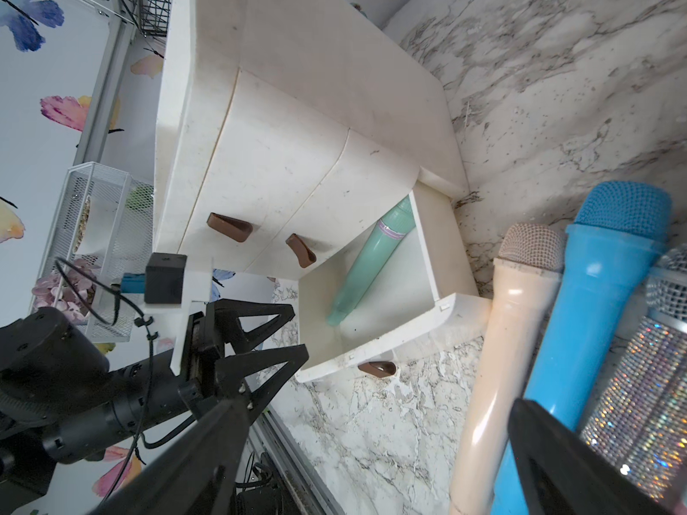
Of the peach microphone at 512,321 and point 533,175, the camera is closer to the peach microphone at 512,321.
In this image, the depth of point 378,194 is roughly two hundred sixty-two millimetres.
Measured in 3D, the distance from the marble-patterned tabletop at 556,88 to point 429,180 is one hundred thirty millimetres.
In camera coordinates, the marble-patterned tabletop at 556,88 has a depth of two hundred thirty-seven millimetres.
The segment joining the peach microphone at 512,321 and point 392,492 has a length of two hundred thirty-eight millimetres.
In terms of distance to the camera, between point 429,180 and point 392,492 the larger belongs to point 392,492.
